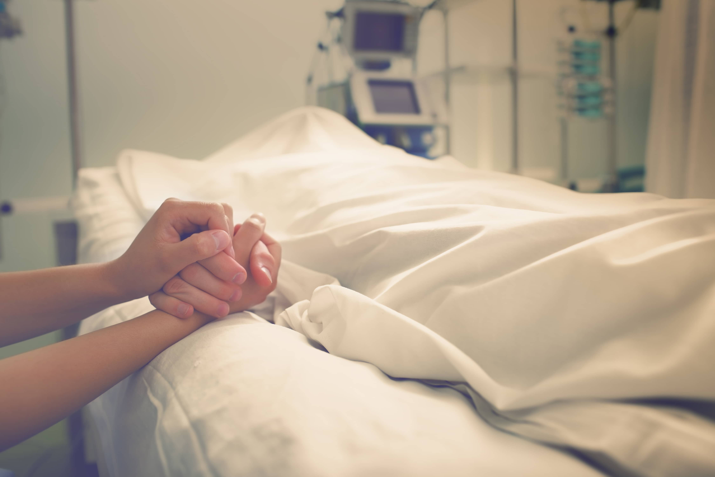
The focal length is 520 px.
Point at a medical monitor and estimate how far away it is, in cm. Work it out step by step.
Pixel: (379, 31)
Edges: (355, 31), (404, 32)
Span in the image = √((404 − 355)² + (32 − 31)²) = 49 px
True span ≈ 21.0 cm
Distance = focal length × true span / span in the image = 520 × 21.0 / 49 = 222.9 cm
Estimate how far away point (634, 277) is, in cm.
46.9
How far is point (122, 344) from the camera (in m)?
0.609
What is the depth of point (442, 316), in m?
0.553
